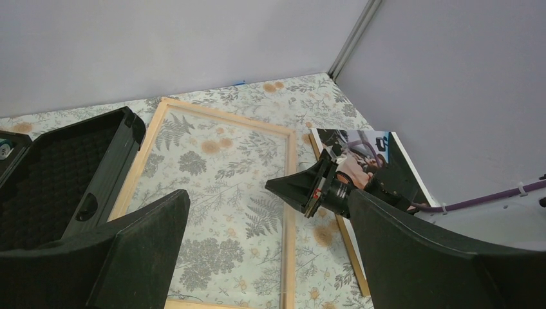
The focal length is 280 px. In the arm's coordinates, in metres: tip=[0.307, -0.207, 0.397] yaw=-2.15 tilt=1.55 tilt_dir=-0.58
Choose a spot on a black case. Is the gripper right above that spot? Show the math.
Black case: at (65, 170)
Spot straight below the gripper: below the image
Gap right in the image ≈ -0.233 m
Gap up in the image ≈ 0.158 m
Image right, in the arm's axes = (cos(yaw), sin(yaw)) = (cos(-2.15), sin(-2.15)) = (-0.547, -0.837)
Image up, in the arm's axes = (-sin(yaw), cos(yaw)) = (0.837, -0.547)
Move = gap right * image right + gap up * image up = -0.233 * (-0.547, -0.837) + 0.158 * (0.837, -0.547) = (0.260, 0.109) m
New position = tip + move = (0.307, -0.207) + (0.260, 0.109) = (0.567, -0.098) m
Length of the move = sqrt(0.260^2 + 0.109^2) = 0.282 m
Lined up (within 0.02 m)? 0.282 >= 0.02, so no
